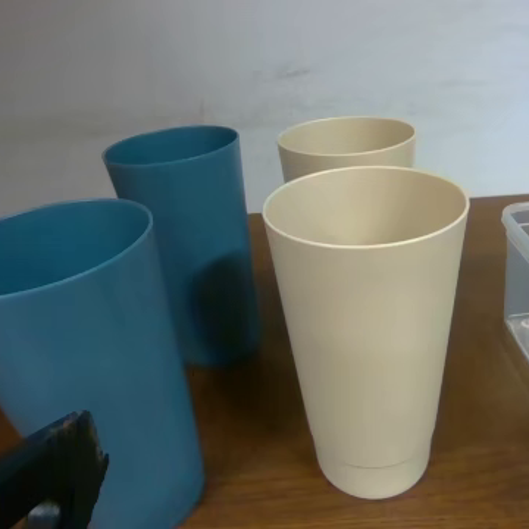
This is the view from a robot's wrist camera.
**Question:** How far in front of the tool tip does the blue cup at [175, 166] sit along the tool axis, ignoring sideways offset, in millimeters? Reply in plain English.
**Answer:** The approach depth from the fingertips to the blue cup at [175, 166] is about 208 millimetres.

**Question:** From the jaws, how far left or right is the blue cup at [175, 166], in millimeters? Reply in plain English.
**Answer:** With respect to the gripper tips, the lateral displacement of the blue cup at [175, 166] is 94 millimetres to the left.

